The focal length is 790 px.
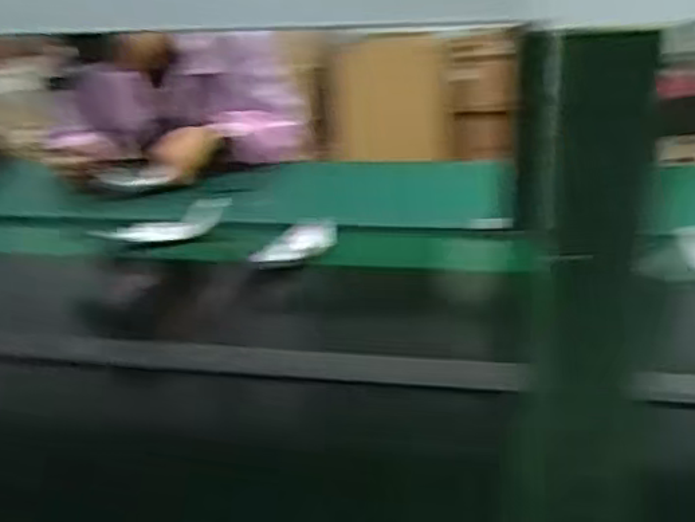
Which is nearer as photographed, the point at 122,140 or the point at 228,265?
the point at 228,265

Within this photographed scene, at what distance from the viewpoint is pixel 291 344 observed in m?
1.563

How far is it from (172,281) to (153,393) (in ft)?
0.839

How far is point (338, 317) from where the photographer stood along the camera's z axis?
1.599 meters

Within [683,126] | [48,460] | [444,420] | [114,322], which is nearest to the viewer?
[48,460]

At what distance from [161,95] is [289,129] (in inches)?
10.69

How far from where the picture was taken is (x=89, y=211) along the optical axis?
1.294 m

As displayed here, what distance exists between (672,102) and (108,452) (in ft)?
4.441

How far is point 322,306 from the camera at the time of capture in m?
1.578

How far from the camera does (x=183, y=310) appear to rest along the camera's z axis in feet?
4.941

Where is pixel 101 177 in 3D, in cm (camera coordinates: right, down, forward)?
(-42.0, -14.2, 134.1)

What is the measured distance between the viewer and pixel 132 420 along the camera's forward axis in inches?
47.44

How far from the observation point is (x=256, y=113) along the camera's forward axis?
173.5 centimetres

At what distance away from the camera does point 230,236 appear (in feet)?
4.479

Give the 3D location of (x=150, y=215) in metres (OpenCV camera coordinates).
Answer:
(-0.343, -0.080, 1.373)

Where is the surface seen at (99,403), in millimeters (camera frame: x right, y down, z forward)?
(-366, 210, 1167)

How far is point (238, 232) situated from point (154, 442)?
375 mm

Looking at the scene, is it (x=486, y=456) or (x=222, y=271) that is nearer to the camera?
(x=486, y=456)

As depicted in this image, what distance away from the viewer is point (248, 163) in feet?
5.429

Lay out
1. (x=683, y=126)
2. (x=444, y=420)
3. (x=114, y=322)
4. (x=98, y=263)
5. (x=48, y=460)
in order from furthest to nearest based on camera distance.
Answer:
(x=683, y=126) > (x=114, y=322) > (x=98, y=263) > (x=444, y=420) > (x=48, y=460)

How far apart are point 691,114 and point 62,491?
146.9 cm

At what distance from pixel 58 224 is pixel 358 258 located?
19.22 inches

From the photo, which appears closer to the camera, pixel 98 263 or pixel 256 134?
pixel 98 263
